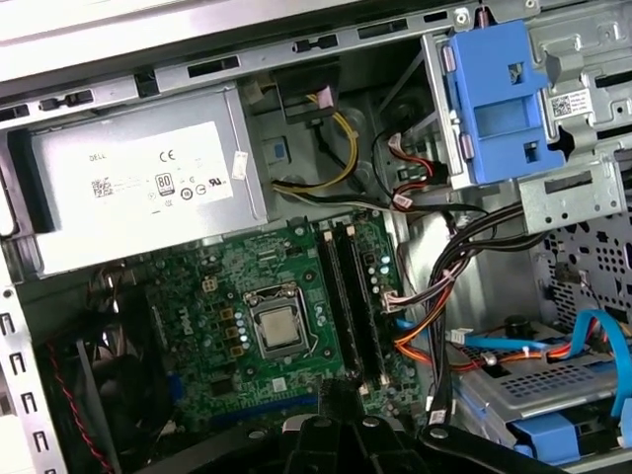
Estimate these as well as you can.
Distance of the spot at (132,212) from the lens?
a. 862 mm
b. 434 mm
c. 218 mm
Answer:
c
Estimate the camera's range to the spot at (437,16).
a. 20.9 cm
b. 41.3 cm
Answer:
a
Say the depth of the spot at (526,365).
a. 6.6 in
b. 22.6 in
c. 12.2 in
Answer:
c
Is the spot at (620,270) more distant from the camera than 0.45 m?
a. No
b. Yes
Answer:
a
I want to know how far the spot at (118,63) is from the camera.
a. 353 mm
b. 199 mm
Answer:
b
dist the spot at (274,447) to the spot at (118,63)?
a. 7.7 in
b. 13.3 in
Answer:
a
